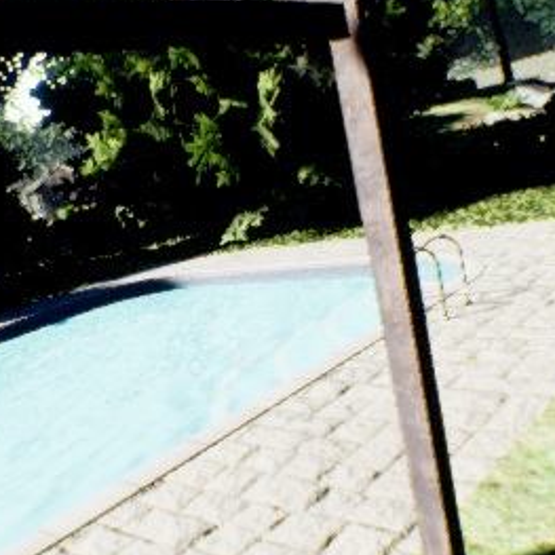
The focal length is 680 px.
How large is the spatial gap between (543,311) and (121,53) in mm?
19110

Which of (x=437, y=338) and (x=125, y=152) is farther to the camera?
(x=125, y=152)

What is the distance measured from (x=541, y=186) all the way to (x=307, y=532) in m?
16.9

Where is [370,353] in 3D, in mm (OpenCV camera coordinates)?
(1012, 890, 8057)

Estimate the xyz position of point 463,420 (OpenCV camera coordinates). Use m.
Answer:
(1.47, 1.19, 5.83)

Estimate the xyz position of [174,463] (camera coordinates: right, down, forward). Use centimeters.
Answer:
(-93, 163, 580)

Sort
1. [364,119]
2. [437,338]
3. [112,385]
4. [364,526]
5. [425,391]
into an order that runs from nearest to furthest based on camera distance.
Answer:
[364,119], [425,391], [364,526], [437,338], [112,385]

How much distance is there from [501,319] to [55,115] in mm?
17385

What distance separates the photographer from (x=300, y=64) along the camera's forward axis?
1935cm

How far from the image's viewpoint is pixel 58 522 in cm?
504

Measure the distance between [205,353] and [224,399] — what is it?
434 cm

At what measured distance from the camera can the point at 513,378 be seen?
6560mm

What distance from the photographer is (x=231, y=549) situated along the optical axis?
4.41 metres

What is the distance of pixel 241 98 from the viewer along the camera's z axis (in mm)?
19412

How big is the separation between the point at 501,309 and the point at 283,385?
3.17 meters

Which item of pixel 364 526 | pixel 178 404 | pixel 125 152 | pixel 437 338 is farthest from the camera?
pixel 125 152

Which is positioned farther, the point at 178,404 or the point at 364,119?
the point at 178,404

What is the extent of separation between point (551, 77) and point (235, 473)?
75472mm

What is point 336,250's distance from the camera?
1644 cm

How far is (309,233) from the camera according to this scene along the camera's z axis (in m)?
20.7

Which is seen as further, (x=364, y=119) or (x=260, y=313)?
(x=260, y=313)

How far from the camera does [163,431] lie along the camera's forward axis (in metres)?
12.7

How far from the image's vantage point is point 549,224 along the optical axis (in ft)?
46.5
